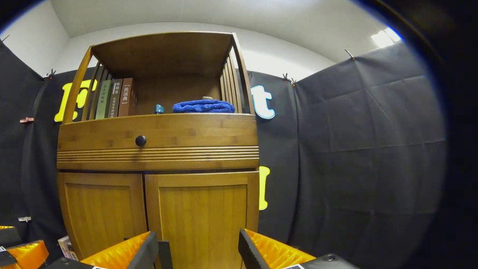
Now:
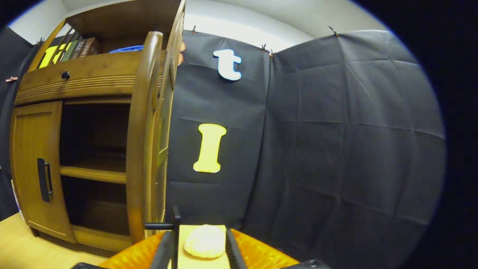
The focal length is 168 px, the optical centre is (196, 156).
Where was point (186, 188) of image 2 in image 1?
hidden
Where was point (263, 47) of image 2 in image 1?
[285, 76]
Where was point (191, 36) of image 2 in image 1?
hidden
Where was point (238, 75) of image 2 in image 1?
[272, 112]
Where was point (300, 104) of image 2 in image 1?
[331, 135]
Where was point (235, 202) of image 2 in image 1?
[280, 232]
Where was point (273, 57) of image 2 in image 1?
[295, 86]
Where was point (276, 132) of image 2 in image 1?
[311, 163]
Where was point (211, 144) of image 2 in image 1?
hidden
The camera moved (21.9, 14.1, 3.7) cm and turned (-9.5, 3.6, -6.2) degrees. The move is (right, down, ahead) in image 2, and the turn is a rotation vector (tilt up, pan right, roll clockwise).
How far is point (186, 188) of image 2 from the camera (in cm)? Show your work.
In image 1: hidden, so can't triangulate
Estimated depth ~ 100.5 cm
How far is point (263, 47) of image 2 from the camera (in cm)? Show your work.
In image 1: (285, 76)
Lens distortion: too large to triangulate
Estimated depth ~ 101.7 cm
